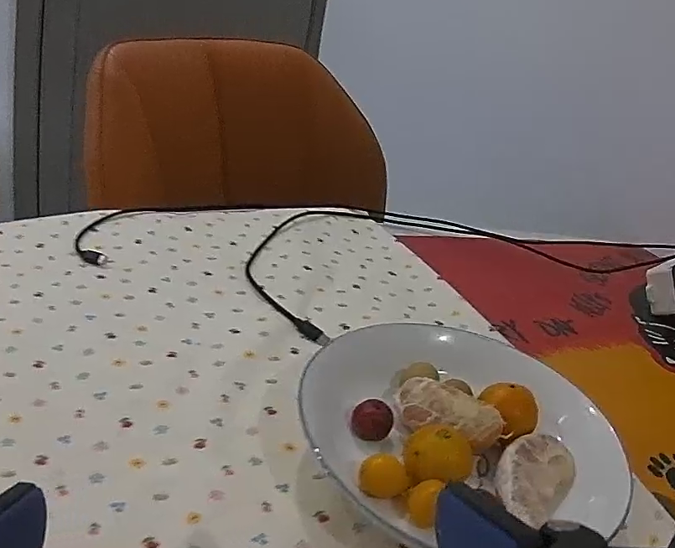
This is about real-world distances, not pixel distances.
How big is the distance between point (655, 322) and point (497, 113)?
0.703 m

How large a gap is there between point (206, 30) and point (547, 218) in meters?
1.095

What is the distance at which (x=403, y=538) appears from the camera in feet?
0.875

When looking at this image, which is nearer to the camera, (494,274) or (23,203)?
(494,274)

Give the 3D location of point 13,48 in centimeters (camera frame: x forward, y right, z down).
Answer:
(143.4, -83.5, -63.3)

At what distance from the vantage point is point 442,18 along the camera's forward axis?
1.351m

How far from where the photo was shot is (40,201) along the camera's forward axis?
65.13 inches

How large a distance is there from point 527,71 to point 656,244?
434mm

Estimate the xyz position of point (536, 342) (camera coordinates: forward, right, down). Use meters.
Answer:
(0.544, 0.181, 0.058)

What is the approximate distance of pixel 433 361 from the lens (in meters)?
0.425

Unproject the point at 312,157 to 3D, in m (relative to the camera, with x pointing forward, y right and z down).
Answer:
(0.876, -0.033, -0.165)

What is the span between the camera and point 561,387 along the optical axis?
0.409 m

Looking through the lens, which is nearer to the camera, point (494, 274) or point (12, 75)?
point (494, 274)

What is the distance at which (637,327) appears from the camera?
625 millimetres

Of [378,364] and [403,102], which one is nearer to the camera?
[378,364]

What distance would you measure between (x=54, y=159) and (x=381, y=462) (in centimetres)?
159.9

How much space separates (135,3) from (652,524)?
5.494 feet

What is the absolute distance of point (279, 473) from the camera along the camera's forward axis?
1.090ft

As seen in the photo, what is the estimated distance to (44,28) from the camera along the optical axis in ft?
4.765

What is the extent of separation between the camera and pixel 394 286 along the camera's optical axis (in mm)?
569

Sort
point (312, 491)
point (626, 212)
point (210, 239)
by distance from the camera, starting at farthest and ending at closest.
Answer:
point (626, 212) → point (210, 239) → point (312, 491)

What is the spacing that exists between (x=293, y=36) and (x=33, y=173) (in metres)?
0.867

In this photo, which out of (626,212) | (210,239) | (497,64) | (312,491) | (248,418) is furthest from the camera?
(497,64)
